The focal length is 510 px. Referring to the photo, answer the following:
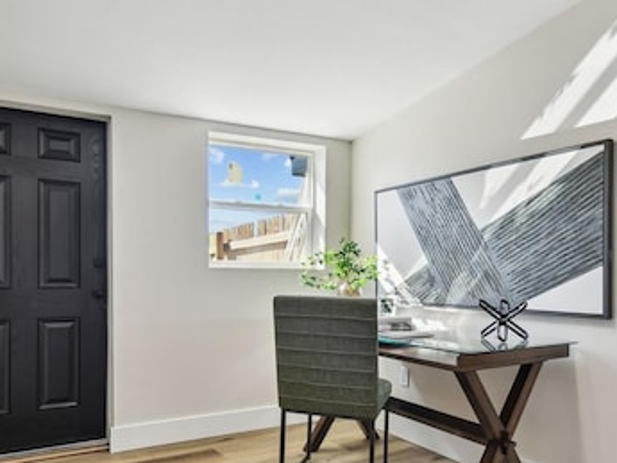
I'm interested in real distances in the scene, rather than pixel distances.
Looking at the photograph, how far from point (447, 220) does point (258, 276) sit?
134cm

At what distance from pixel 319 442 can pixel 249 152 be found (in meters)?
2.05

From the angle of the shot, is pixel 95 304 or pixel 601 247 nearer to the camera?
pixel 601 247

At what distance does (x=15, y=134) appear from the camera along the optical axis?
3.02 meters

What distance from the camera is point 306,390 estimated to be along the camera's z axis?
242 centimetres

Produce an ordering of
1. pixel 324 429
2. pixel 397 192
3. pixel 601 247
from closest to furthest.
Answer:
pixel 601 247 < pixel 324 429 < pixel 397 192

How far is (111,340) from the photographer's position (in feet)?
10.1

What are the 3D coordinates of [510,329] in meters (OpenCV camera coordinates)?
(1.00, 0.49, 2.48)

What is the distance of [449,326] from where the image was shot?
9.64 ft

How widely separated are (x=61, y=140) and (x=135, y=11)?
3.94 feet

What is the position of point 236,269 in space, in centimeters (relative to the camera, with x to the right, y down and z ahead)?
(-48, 27, 346)

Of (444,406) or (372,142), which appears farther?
(372,142)

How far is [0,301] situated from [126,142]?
118cm

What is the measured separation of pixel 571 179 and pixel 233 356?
2.28 meters

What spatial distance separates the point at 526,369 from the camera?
7.35 ft

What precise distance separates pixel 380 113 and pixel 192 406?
2.31 m

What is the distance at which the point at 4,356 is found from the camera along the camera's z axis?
9.47 feet

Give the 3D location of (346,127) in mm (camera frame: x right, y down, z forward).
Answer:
(273, -730, 3749)

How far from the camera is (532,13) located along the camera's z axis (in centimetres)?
247

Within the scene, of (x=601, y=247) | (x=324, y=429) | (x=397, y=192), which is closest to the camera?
(x=601, y=247)

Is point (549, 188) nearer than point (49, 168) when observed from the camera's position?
Yes

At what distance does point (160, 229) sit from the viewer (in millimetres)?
3241

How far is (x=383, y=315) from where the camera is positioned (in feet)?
10.6
